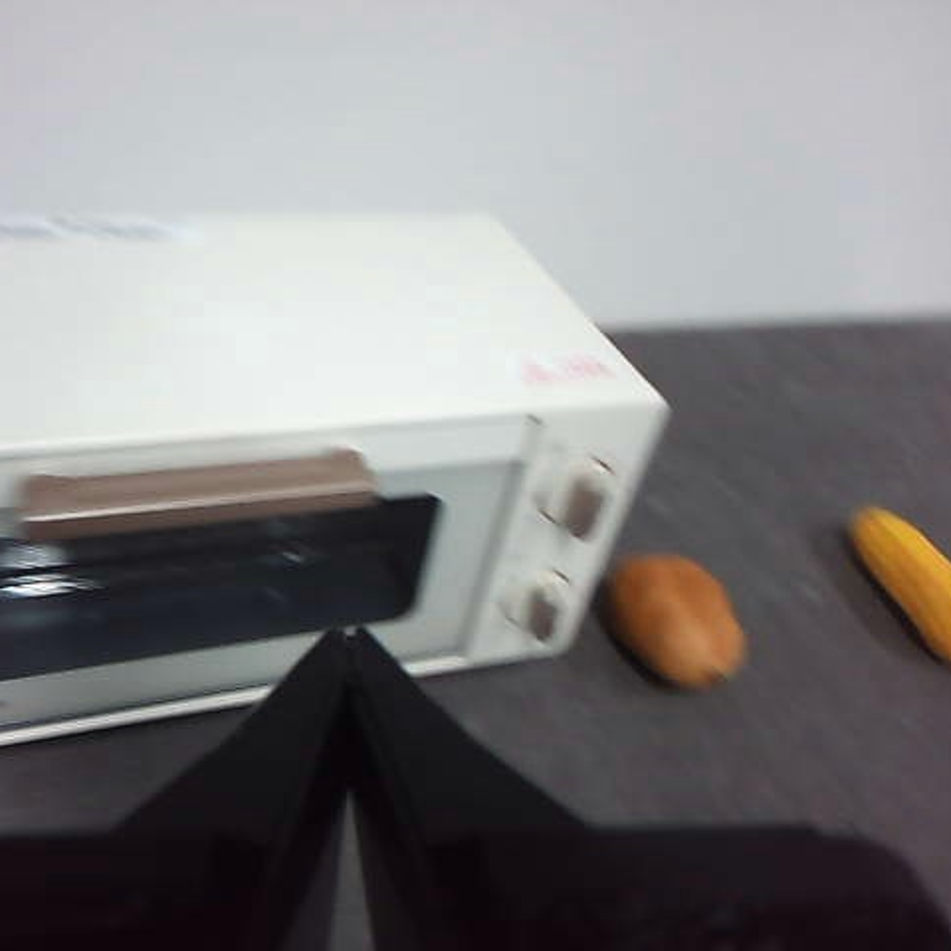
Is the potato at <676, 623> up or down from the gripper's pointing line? down
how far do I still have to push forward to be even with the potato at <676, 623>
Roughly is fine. 35 centimetres
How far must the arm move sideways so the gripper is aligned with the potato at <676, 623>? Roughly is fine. right 19 centimetres
